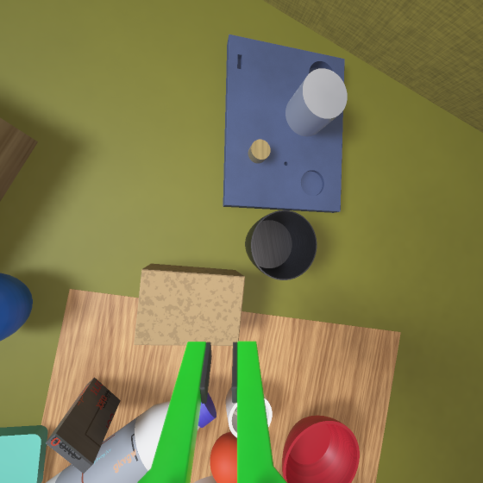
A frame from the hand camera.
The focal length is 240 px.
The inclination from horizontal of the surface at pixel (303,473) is 53°.
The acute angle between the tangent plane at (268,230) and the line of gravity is 90°.
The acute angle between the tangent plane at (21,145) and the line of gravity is 0°.
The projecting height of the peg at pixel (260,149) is 0.5 in.
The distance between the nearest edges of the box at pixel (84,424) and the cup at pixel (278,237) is 6.8 in.
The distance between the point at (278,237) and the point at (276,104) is 5.2 in.
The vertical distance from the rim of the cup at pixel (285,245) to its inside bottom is 1.6 in.
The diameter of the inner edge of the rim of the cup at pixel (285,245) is 2.3 in.
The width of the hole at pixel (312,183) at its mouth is 1.1 in.
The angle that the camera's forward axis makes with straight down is 12°.
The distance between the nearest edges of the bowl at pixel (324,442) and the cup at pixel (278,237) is 5.7 in.
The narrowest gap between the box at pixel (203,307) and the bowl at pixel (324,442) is 4.4 in.
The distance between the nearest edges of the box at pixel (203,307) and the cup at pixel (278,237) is 0.5 in.
